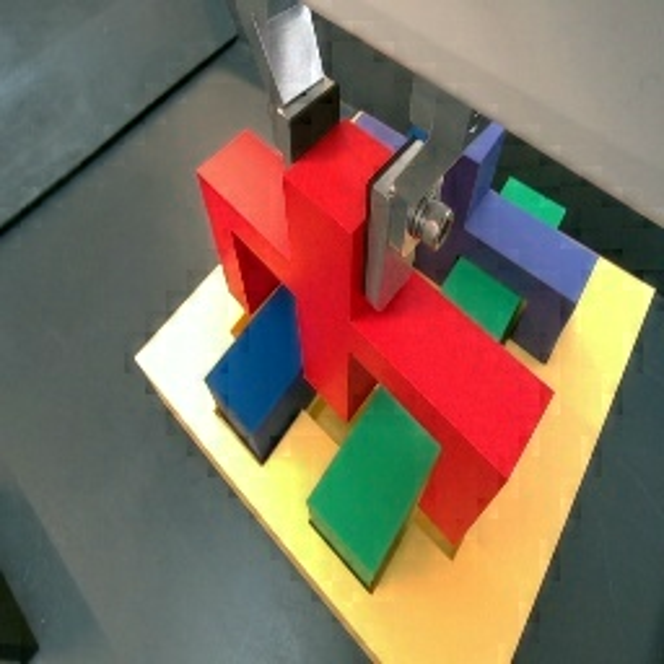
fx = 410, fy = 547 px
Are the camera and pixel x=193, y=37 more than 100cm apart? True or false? false
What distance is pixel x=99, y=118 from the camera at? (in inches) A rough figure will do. around 16in
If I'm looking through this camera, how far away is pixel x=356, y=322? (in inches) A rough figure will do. around 6in
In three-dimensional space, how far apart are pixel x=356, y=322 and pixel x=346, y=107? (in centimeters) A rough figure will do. around 33cm
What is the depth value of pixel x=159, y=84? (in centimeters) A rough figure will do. around 44cm
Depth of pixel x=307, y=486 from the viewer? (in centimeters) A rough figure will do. around 21cm
